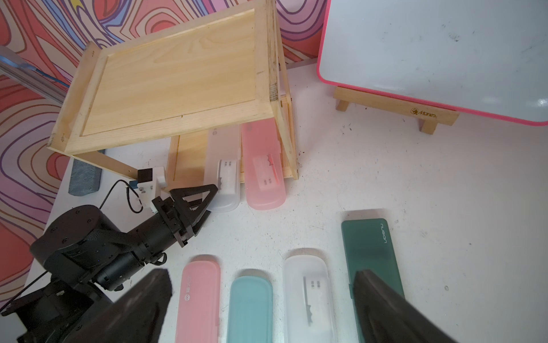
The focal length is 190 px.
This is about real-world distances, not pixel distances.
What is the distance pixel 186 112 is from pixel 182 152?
0.833 feet

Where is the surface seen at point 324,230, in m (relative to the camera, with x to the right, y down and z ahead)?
(0.090, 0.100, 0.353)

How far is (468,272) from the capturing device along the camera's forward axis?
297 mm

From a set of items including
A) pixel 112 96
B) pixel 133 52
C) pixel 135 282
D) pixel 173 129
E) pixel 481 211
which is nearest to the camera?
pixel 173 129

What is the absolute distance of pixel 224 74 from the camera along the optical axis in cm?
23.4

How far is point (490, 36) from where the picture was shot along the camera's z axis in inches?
10.49

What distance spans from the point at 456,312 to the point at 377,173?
0.690ft

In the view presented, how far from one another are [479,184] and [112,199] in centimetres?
76.6

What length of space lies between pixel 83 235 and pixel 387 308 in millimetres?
303

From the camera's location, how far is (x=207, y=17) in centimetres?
27.7

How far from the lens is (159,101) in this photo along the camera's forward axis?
0.796 feet

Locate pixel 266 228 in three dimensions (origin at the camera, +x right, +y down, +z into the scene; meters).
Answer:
(-0.016, 0.103, 0.375)

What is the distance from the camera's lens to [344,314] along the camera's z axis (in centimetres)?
30.7

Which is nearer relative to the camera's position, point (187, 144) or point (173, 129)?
point (173, 129)

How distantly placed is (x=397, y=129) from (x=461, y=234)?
189 mm

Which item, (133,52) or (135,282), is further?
(135,282)

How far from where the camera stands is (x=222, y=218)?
39.9cm

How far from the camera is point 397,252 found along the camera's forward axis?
0.322 meters

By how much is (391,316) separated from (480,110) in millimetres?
390

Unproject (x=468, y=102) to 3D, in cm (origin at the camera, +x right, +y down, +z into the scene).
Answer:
(30.0, -10.0, 31.2)

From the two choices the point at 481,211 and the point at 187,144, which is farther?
the point at 187,144

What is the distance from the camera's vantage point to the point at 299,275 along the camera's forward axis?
1.089 ft

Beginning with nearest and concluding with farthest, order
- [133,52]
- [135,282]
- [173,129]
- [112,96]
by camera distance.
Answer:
[173,129] → [112,96] → [133,52] → [135,282]
